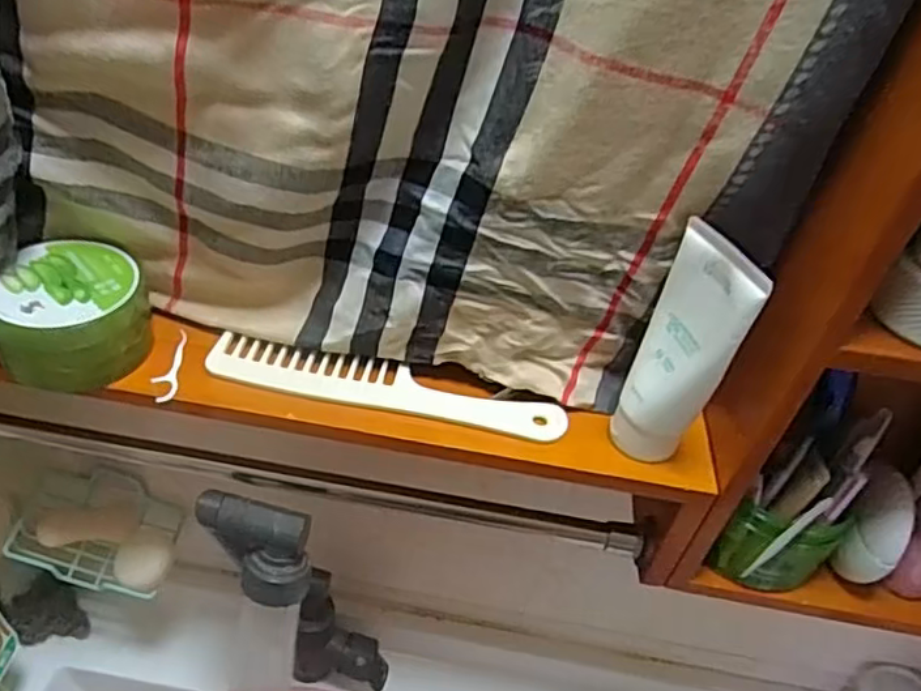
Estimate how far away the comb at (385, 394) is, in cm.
49.3
